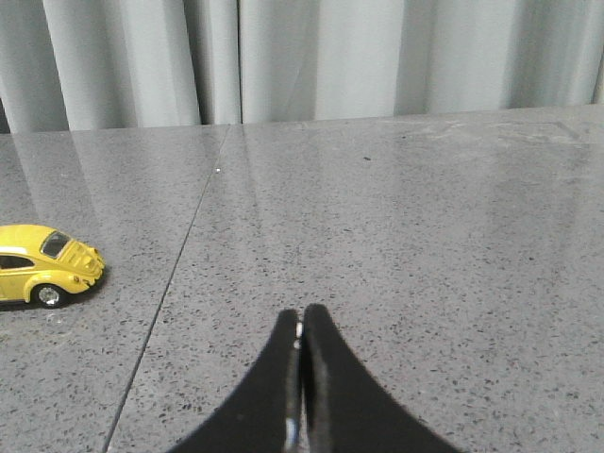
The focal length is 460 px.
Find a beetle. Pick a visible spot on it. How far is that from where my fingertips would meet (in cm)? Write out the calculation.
Where the fingertips would meet: at (311, 343), depth: about 11.7 cm
Beetle: at (46, 265), depth: about 27.3 cm
Ahead = object depth - fingertip depth = 27.3 - 11.7 = 15.6 cm
Right of the fingertips: about -15.0 cm
Down from the fingertips: about -0.3 cm
Straight-line distance = sqrt(ahead^2 + right^2 + down^2) = sqrt(15.6^2 + (-15.0)^2 + (-0.3)^2) = 21.6 cm
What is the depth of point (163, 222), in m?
0.379
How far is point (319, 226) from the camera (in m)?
0.362
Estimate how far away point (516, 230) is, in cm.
34.5
